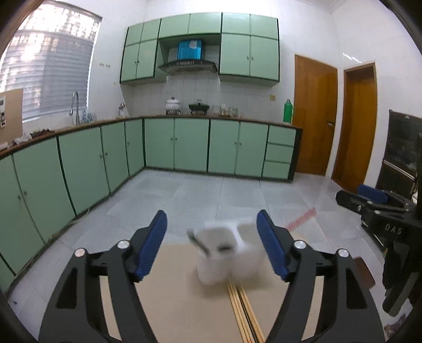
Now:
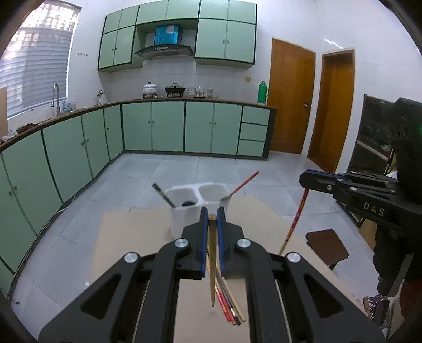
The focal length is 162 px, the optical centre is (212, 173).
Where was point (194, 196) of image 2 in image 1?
[232, 238]
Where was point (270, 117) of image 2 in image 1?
[296, 138]
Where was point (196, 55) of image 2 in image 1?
[221, 71]
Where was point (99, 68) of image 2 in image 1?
[122, 80]
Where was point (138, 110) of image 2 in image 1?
[161, 126]
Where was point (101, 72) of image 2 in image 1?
[123, 85]
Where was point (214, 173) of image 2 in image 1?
[238, 195]
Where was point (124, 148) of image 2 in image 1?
[144, 164]
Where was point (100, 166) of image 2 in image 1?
[118, 181]
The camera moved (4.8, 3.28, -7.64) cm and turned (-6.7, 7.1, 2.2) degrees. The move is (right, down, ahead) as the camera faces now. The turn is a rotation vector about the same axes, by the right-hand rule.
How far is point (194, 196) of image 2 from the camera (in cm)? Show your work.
Match in image 1: (232, 238)
Lens distortion: too large to triangulate
Depth ≈ 37.1 cm
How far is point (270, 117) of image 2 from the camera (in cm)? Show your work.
Match in image 1: (296, 138)
Lens distortion: too large to triangulate
Depth ≈ 196.9 cm
